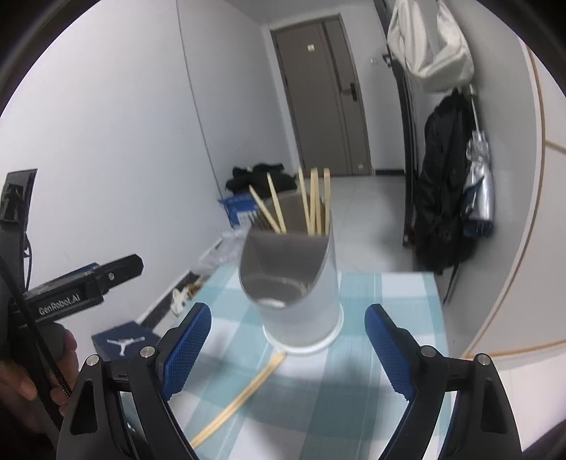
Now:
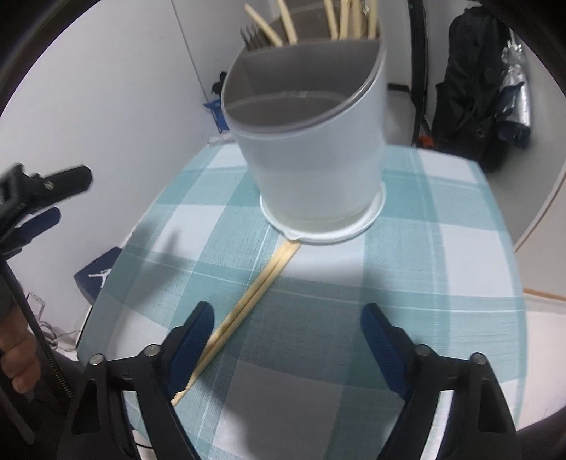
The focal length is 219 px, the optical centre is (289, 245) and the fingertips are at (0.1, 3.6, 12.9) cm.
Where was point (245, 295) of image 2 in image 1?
[251, 383]
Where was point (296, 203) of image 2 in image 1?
[282, 336]
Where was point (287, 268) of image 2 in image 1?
[278, 370]
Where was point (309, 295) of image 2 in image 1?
[289, 385]
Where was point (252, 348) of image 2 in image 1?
[254, 412]
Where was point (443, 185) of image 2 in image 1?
[395, 303]
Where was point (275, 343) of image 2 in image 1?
[268, 410]
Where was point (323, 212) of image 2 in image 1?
[301, 339]
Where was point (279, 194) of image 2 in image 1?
[274, 329]
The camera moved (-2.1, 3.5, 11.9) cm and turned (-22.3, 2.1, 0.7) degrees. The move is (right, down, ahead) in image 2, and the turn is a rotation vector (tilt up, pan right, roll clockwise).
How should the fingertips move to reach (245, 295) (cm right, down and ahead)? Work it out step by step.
Same point in image 1: (251, 383)
Lens distortion: too large to triangulate
Depth by eye ≈ 16.1 cm
Right of the camera = (x - centre x) * depth / focal length = (245 - 289) * 16.1 / 219 = -3.2 cm
Down from the camera = (y - centre y) * depth / focal length = (295 - 245) * 16.1 / 219 = 3.7 cm
From the fingertips = (right, down, depth) - fingertips = (-3.2, 3.7, 16.1) - (0.1, 3.6, 12.9) = (-3.3, 0.1, 3.2) cm
If I closed now, would that point be between the fingertips? no
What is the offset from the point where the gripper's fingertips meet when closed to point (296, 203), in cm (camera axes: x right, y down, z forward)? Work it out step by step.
Same point in image 1: (282, 336)
Lens distortion: too large to triangulate
Depth by eye ≈ 14.6 cm
Right of the camera = (x - centre x) * depth / focal length = (296 - 289) * 14.6 / 219 = 0.5 cm
Down from the camera = (y - centre y) * depth / focal length = (203 - 245) * 14.6 / 219 = -2.8 cm
From the fingertips = (right, down, depth) - fingertips = (0.5, -2.8, 14.6) - (0.1, 3.6, 12.9) = (0.4, -6.4, 1.7) cm
If I closed now, would that point be between the fingertips? no
